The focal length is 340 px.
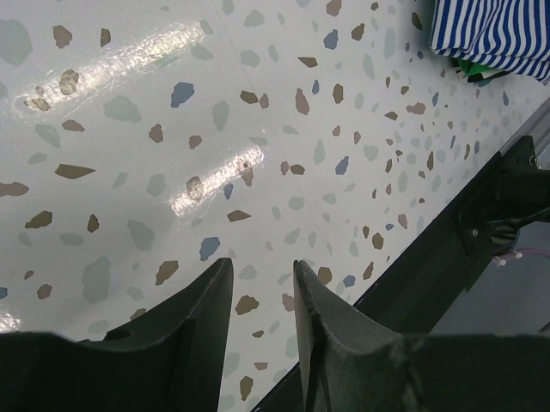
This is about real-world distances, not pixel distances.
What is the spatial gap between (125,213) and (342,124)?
0.185 meters

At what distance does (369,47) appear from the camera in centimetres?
29.3

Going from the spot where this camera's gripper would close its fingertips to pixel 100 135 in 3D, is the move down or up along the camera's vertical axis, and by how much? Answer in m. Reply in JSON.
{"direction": "up", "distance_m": 0.066}

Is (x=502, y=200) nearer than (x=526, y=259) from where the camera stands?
Yes

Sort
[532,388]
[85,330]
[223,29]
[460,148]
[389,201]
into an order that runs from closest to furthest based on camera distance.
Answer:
[532,388], [85,330], [223,29], [389,201], [460,148]

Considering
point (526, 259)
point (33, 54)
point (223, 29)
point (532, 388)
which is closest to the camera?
point (532, 388)

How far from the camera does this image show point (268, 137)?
0.249 m

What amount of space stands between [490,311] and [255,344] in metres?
0.377

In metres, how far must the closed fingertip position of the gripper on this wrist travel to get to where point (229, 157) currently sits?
0.108

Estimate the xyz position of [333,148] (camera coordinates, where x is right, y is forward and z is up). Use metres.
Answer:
(0.045, 0.284, 0.052)

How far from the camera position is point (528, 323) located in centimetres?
54.5

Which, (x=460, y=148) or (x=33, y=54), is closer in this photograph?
(x=33, y=54)

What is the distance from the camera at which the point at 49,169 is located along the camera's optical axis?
17.8 cm

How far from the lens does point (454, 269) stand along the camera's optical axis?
403 mm

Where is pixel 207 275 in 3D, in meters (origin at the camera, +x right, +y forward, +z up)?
(-0.026, 0.117, -0.023)

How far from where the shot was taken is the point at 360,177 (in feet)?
1.002

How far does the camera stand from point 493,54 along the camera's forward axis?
30.8cm

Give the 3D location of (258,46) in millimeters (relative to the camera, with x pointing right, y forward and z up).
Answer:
(-16, 235, 114)

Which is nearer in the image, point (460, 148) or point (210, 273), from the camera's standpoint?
point (210, 273)

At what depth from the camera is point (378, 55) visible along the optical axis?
300 millimetres

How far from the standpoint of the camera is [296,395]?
0.292m

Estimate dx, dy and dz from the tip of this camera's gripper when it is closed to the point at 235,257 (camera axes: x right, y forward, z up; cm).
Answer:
(-2.5, 9.7, -1.1)

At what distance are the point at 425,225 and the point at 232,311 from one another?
9.35 inches

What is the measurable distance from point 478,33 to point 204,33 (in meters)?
0.240

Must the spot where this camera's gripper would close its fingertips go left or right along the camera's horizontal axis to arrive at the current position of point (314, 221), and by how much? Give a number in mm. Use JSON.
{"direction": "right", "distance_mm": 36}

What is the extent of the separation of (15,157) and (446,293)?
16.83 inches

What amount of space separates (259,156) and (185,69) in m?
0.076
